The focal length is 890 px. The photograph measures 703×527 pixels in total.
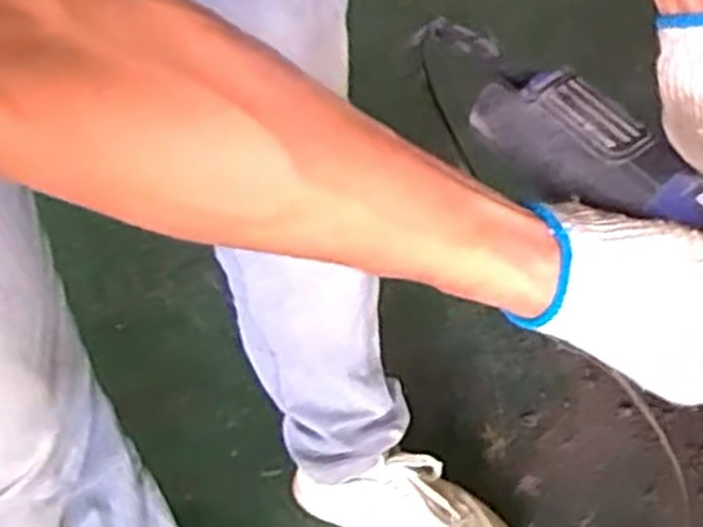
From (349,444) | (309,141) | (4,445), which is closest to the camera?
(309,141)

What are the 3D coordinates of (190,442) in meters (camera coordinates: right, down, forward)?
(-0.199, 0.227, 1.123)

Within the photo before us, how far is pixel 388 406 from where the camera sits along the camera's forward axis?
0.84 m

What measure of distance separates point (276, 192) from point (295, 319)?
44.0 cm

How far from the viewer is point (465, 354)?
1.08m

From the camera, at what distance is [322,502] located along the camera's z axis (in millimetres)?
926

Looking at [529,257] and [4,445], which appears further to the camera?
[4,445]

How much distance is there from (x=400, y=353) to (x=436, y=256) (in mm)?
695

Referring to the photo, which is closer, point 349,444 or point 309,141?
point 309,141

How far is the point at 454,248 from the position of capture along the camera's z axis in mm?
351

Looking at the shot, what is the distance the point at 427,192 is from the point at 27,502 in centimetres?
32.4

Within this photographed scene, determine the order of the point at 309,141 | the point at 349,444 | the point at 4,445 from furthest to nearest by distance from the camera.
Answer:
the point at 349,444 → the point at 4,445 → the point at 309,141

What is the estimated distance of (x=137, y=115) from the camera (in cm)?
32.0

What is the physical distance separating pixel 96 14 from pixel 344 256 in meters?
0.12

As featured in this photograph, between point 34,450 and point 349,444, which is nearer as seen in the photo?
point 34,450

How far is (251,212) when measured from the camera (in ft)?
1.12

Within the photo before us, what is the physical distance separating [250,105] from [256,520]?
0.72m

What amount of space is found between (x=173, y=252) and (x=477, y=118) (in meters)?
0.90

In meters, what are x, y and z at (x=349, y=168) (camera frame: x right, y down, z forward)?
(0.000, -0.034, 0.340)

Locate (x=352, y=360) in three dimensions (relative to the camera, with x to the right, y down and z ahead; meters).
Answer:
(0.002, 0.088, 0.795)

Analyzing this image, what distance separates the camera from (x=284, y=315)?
770 millimetres

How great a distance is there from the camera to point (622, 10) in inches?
81.67

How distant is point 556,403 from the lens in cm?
102.4
